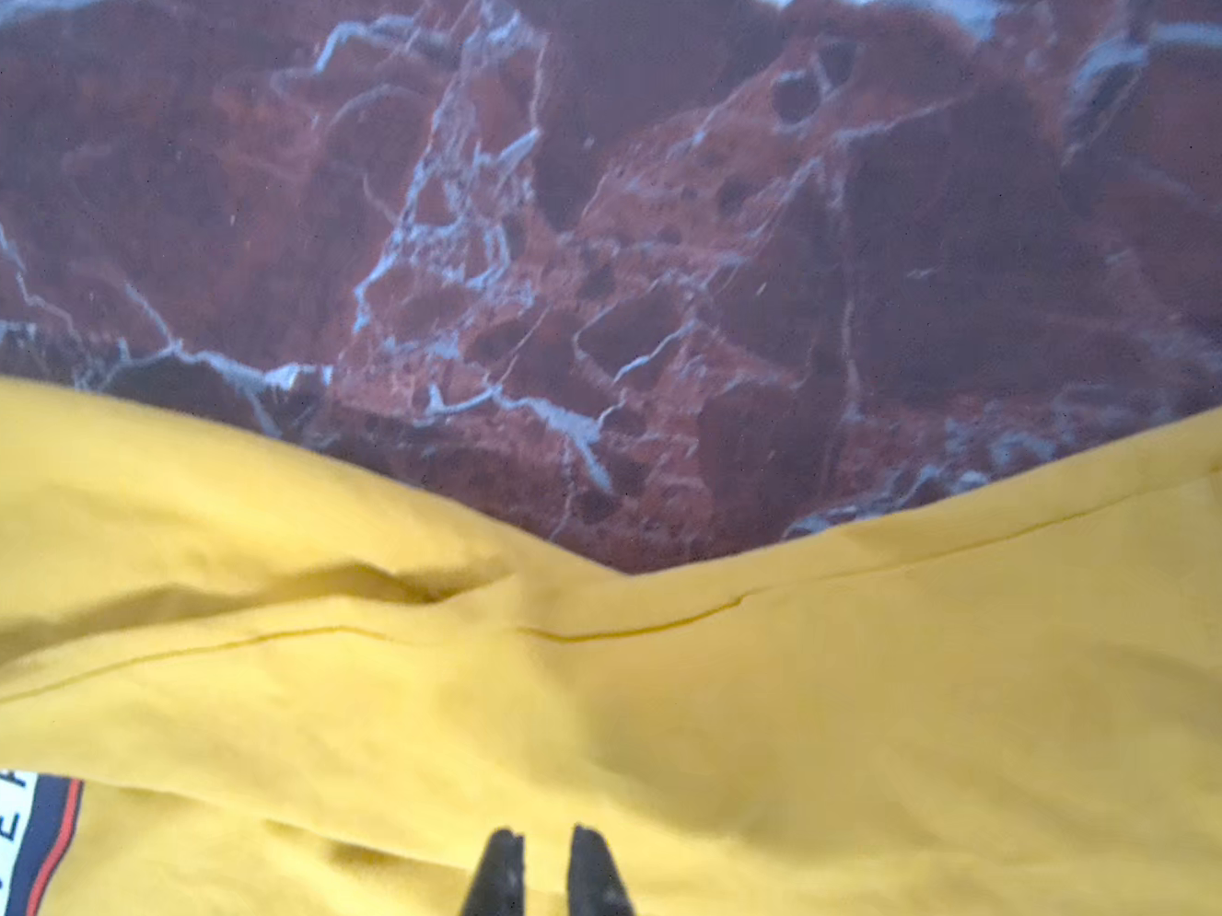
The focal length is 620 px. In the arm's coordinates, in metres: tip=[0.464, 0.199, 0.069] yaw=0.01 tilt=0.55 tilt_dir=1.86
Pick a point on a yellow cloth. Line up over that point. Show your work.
Yellow cloth: at (987, 777)
Where the gripper would land: (565, 754)
Gap right in the image ≈ 0.089 m
Gap up in the image ≈ -0.002 m
Image right, in the arm's axes = (cos(yaw), sin(yaw)) = (cos(0.01), sin(0.01)) = (1.000, 0.010)
Image up, in the arm's axes = (-sin(yaw), cos(yaw)) = (-0.010, 1.000)
Move = gap right × image right + gap up × image up = 0.089 × (1.000, 0.010) + (-0.002) × (-0.010, 1.000) = (0.089, -0.001) m
New position = tip + move = (0.464, 0.199) + (0.089, -0.001) = (0.553, 0.198) m
Distance to move = √(0.089² + (-0.001)²) = 0.089 m
Already lined up (within 0.02 m)? 0.089 ≥ 0.02, so no
